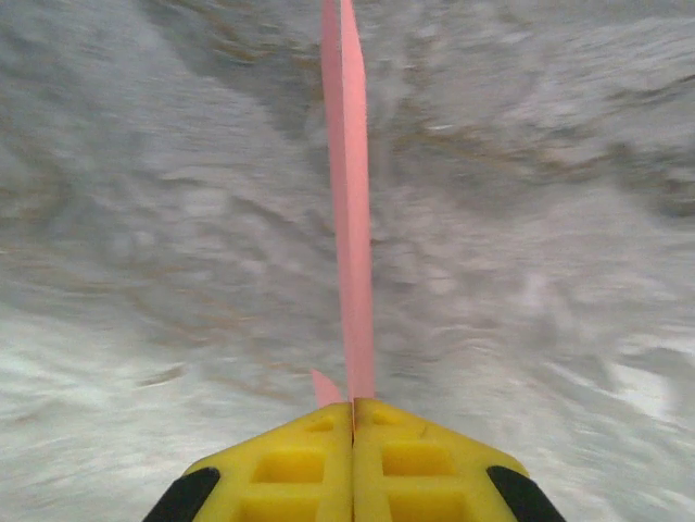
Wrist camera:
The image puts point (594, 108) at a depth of 20.7 cm.
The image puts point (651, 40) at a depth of 20.6 cm.
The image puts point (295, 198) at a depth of 21.6 cm.
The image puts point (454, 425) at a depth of 20.8 cm.
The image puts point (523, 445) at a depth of 20.5 cm.
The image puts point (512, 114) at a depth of 21.0 cm.
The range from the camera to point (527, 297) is 20.7 cm.
